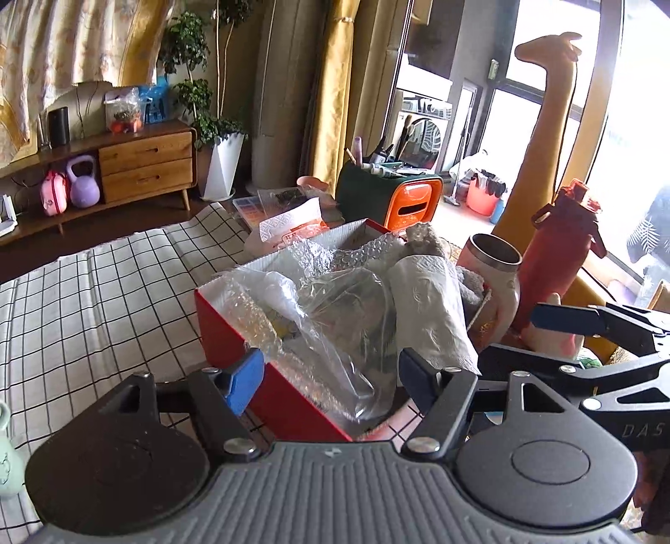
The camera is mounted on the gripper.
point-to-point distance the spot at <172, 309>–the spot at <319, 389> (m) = 0.272
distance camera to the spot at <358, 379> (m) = 0.248
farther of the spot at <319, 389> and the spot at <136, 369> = spot at <136, 369>
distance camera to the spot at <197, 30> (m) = 1.068
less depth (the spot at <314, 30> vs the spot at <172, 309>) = spot at <172, 309>
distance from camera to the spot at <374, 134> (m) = 1.598
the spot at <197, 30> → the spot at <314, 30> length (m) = 0.604
